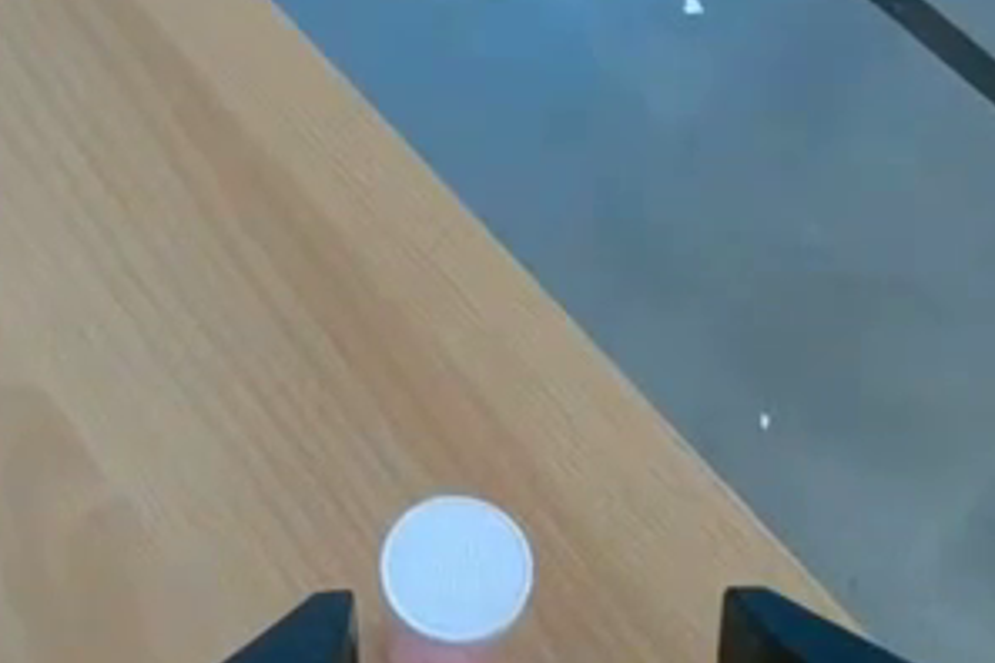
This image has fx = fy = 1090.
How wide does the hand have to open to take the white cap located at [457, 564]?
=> The span of the white cap located at [457, 564] from edge to edge is 25 mm.
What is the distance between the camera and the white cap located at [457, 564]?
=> The z-distance from the camera to the white cap located at [457, 564] is 185 mm.
